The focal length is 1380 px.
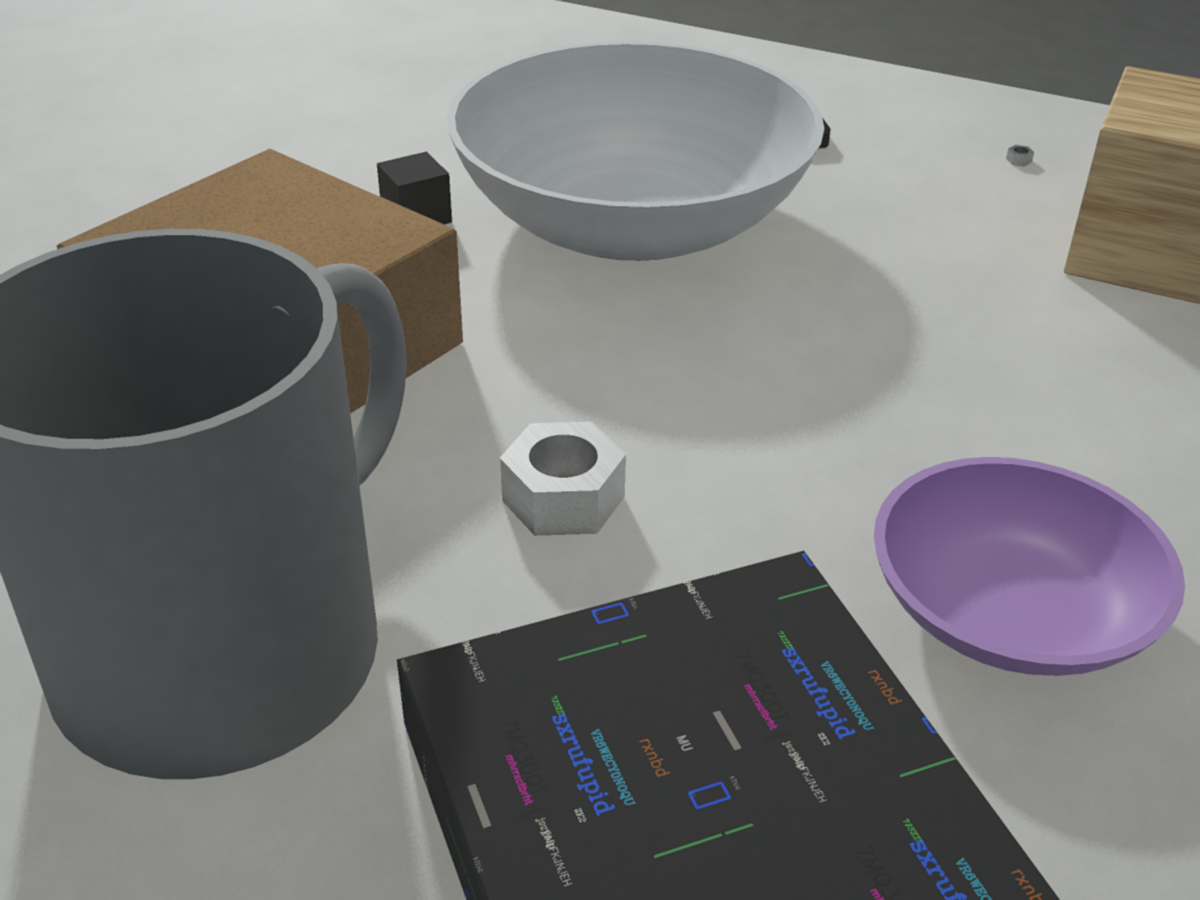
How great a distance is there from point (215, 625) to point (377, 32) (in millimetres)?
463

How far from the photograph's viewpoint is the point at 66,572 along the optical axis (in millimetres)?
292

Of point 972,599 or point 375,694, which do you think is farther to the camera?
point 972,599

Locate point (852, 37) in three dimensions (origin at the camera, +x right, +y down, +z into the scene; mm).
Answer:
(519, -848, 2837)

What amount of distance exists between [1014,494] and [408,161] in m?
0.271

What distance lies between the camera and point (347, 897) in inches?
12.15

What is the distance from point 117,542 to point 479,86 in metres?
0.312

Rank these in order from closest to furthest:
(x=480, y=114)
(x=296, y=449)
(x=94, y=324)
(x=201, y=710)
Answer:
(x=296, y=449) < (x=201, y=710) < (x=94, y=324) < (x=480, y=114)

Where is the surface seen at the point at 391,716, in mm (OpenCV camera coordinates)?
(-53, 67, 349)

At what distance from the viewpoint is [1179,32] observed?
9.446 ft

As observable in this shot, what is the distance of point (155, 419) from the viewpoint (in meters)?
0.365

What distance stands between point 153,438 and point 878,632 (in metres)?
0.200

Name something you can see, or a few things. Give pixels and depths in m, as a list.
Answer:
- block [417, 185]: 0.528 m
- bowl [634, 145]: 0.579 m

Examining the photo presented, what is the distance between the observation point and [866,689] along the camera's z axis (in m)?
0.325

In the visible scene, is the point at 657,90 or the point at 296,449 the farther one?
the point at 657,90

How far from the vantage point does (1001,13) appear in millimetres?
2949

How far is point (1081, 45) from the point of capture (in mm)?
2819

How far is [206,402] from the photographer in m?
0.365
